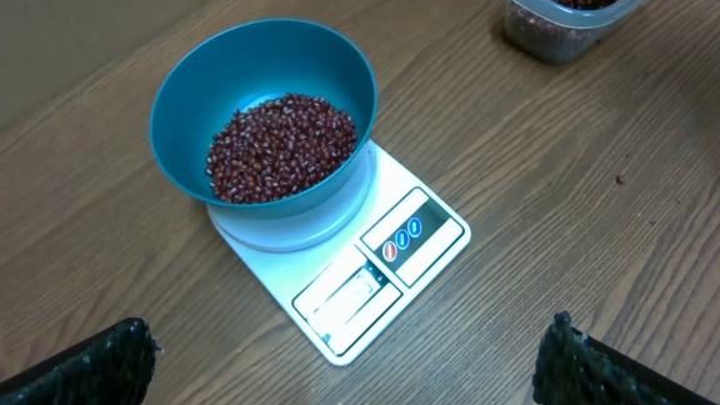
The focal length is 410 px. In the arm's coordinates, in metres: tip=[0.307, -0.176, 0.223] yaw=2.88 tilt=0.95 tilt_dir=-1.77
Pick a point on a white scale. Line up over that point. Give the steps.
White scale: pixel (345, 259)
Where the gripper would land: (379, 390)
Error right in the image ≈ -0.023 m
Error up in the image ≈ 0.093 m
Image right, in the arm's axes = (cos(yaw), sin(yaw)) = (cos(2.88), sin(2.88)) = (-0.966, 0.259)
Image up, in the arm's axes = (-sin(yaw), cos(yaw)) = (-0.259, -0.966)
Move = error right · image right + error up · image up = -0.023 · (-0.966, 0.259) + 0.093 · (-0.259, -0.966) = (-0.002, -0.096) m
Target = tip + move = (0.307, -0.176) + (-0.002, -0.096) = (0.305, -0.272) m
Distance to move = √((-0.002)² + (-0.096)²) = 0.096 m
Lined up to begin with (within 0.02 m)? 0.096 ≥ 0.02, so no
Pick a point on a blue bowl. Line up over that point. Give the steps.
Blue bowl: pixel (273, 58)
Where the gripper would land: (379, 390)
Error right in the image ≈ -0.083 m
Error up in the image ≈ 0.258 m
Image right, in the arm's axes = (cos(yaw), sin(yaw)) = (cos(2.88), sin(2.88)) = (-0.966, 0.259)
Image up, in the arm's axes = (-sin(yaw), cos(yaw)) = (-0.259, -0.966)
Move = error right · image right + error up · image up = -0.083 · (-0.966, 0.259) + 0.258 · (-0.259, -0.966) = (0.013, -0.271) m
Target = tip + move = (0.307, -0.176) + (0.013, -0.271) = (0.320, -0.447) m
Distance to move = √(0.013² + (-0.271)²) = 0.271 m
Lined up to begin with (within 0.02 m)? 0.271 ≥ 0.02, so no
